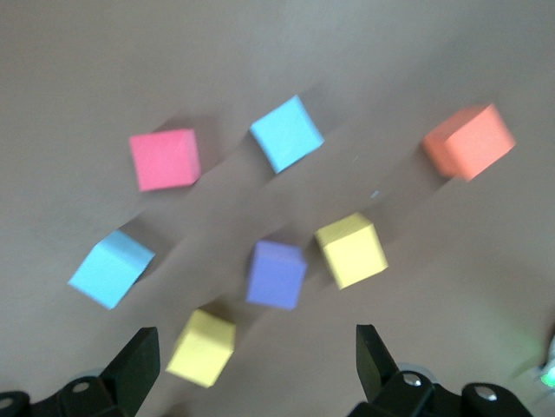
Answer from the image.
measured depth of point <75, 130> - 16in
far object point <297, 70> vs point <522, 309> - point <522, 309>
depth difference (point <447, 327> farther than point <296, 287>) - 4in
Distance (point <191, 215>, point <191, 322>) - 6in
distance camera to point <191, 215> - 17in
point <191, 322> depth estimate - 17in
